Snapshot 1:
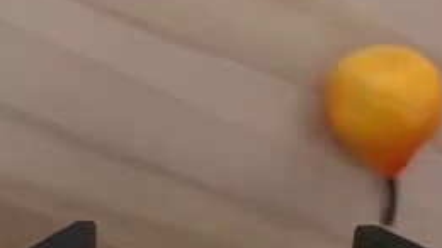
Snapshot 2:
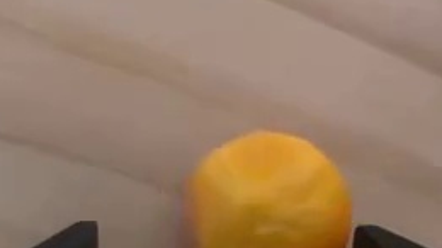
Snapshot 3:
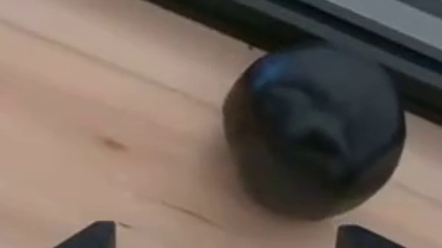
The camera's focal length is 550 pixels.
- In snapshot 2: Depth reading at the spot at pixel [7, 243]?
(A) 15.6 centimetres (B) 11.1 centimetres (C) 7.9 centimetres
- B
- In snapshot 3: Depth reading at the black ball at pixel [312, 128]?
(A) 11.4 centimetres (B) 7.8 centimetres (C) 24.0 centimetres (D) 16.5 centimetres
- D
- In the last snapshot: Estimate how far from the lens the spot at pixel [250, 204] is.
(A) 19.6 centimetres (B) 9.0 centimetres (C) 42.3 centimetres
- A
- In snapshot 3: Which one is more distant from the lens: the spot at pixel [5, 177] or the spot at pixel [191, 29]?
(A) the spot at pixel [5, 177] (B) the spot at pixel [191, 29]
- B
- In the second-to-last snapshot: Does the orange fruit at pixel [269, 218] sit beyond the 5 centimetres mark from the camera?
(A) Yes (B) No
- A
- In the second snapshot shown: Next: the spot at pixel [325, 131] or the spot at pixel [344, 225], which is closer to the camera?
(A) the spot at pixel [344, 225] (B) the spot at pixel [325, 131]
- A
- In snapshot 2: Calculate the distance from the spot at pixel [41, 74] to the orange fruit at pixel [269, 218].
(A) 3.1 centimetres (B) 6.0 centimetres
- B
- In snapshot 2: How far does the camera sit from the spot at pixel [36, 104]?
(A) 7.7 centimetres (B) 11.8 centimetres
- B
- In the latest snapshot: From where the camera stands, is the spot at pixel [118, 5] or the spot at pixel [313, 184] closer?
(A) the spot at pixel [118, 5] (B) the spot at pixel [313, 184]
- B
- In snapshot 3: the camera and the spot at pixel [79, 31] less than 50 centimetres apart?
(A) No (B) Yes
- B
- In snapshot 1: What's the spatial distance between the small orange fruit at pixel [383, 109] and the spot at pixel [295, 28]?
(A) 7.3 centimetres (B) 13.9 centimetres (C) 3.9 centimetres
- C
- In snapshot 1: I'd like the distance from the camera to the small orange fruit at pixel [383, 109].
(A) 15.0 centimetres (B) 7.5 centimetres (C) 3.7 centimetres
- A
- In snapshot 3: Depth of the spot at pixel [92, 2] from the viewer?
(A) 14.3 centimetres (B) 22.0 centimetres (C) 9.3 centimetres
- B
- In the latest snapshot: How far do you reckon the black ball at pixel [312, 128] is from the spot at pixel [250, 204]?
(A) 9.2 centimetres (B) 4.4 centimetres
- B
